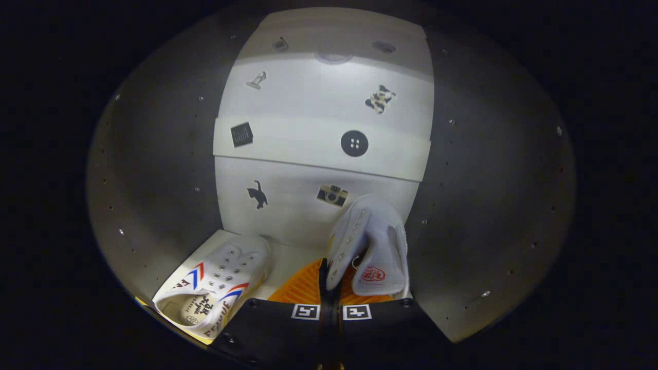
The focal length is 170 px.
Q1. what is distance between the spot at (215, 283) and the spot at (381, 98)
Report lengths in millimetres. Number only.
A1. 344

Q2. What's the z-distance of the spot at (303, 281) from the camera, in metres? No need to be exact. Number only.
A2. 0.10

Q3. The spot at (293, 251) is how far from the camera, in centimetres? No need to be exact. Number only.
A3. 27

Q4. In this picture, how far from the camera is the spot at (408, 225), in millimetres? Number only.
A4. 250

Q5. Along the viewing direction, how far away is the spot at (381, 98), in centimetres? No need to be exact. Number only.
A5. 20

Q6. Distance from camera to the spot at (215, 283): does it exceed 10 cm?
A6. yes

